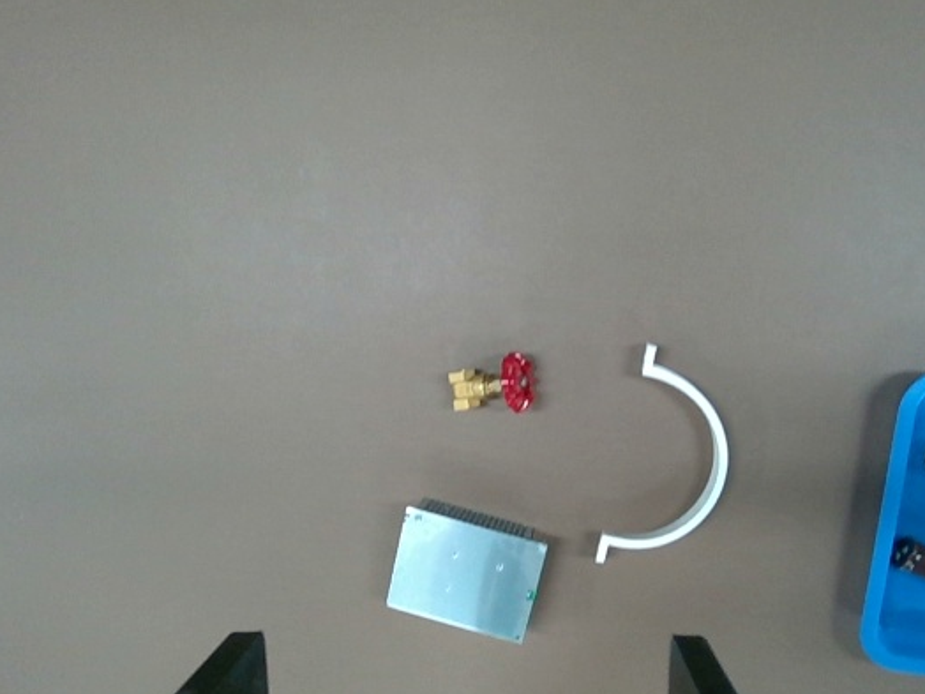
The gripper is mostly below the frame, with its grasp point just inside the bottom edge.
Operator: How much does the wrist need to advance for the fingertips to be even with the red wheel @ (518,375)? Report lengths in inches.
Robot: 17
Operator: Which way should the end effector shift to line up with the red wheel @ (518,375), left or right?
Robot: right
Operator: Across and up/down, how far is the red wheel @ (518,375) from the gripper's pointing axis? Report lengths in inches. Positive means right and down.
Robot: 1, -2
